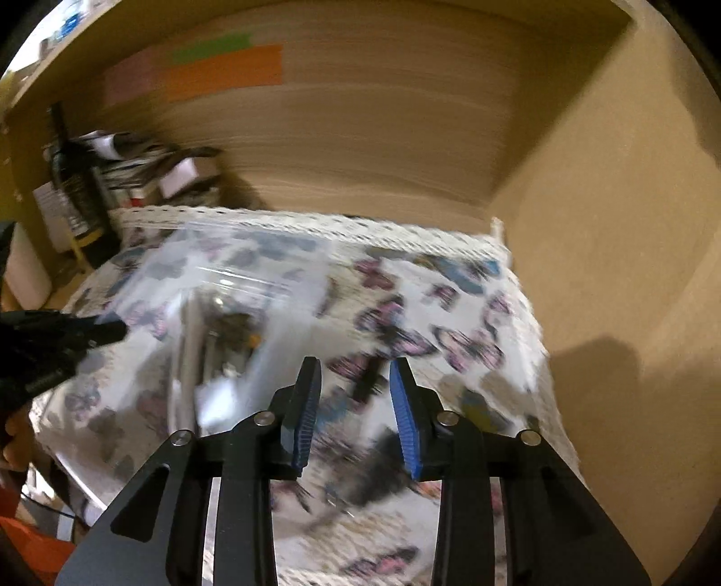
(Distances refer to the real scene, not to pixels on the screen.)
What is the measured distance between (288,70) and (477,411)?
0.448 meters

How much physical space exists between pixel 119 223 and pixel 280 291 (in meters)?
0.329

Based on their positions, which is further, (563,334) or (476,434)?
(563,334)

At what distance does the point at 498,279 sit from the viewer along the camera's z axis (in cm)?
30.7

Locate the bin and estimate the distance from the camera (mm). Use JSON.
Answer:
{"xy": [225, 289], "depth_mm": 286}

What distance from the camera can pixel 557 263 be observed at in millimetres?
199

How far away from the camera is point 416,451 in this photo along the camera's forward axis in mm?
68

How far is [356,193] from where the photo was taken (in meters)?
0.401

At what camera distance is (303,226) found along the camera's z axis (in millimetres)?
350

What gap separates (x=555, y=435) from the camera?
0.158m

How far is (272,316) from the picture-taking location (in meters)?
0.266

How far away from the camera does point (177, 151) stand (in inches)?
13.61

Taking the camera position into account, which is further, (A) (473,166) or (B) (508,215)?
(A) (473,166)

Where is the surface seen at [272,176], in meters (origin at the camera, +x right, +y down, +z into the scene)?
(-0.125, -0.190, 0.393)

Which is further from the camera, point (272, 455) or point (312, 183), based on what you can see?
point (312, 183)

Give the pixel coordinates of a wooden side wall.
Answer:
[609,271]

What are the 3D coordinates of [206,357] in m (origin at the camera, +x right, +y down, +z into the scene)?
(-0.126, 0.050, 0.211)

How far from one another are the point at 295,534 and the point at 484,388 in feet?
0.638

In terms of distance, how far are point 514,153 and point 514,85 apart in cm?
10.2
